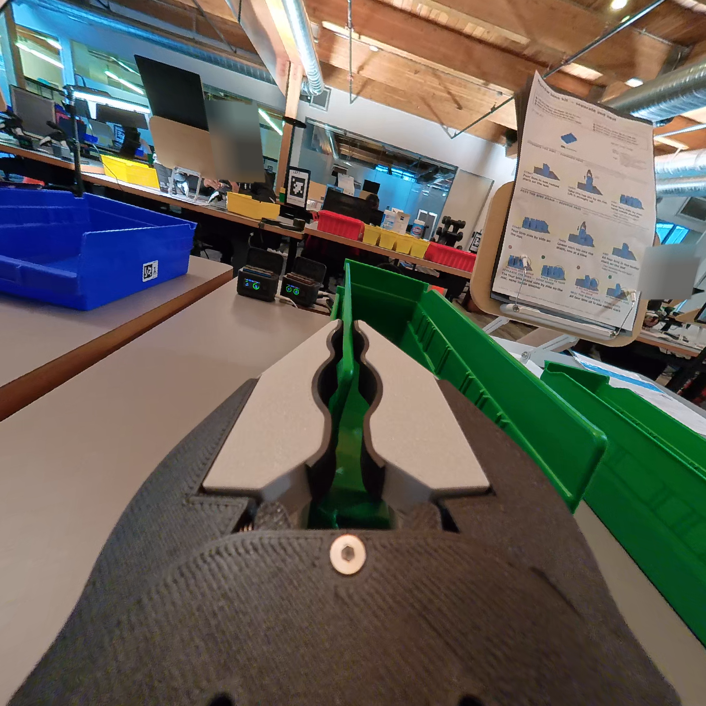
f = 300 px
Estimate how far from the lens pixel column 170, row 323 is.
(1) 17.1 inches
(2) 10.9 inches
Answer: 1
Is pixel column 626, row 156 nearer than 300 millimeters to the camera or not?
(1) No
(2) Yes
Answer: 1
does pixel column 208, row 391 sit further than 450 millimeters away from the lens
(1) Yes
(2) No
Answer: 2
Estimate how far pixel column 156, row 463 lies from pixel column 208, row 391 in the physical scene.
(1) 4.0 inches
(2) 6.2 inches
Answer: 1
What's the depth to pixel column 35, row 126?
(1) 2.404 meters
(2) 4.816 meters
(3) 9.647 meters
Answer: 1
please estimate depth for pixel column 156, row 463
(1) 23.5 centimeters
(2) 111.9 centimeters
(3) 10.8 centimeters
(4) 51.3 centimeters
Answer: 1
